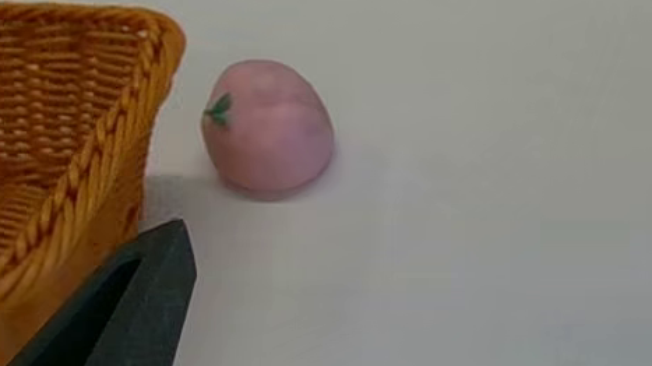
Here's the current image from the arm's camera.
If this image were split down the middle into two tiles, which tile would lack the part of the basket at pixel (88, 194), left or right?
right

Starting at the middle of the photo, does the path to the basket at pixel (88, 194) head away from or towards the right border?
away from

